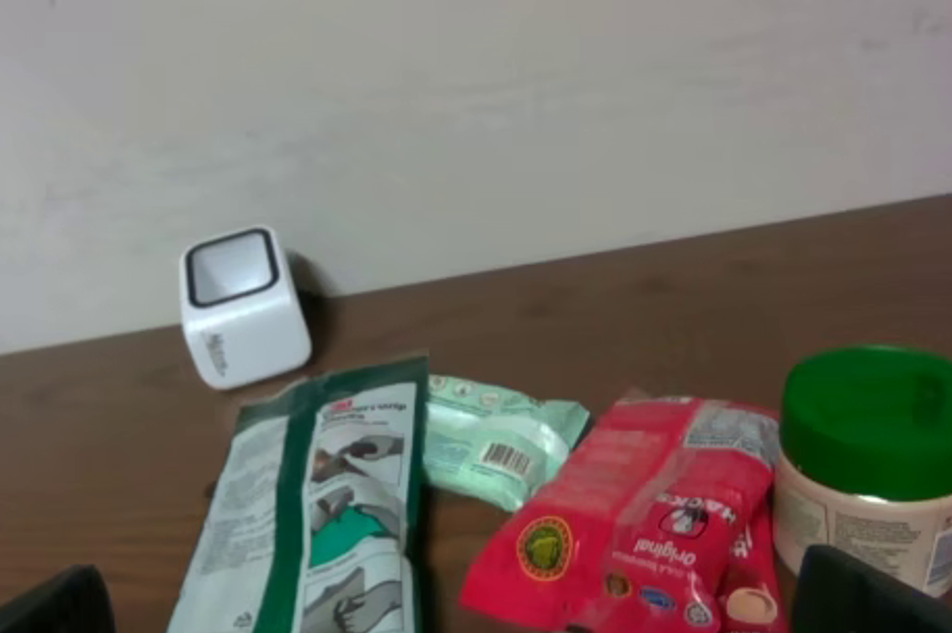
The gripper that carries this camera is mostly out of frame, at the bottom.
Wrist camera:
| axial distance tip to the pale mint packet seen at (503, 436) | 25 cm |
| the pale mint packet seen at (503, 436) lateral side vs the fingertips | Right |
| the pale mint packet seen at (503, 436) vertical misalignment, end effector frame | Down 11 cm |
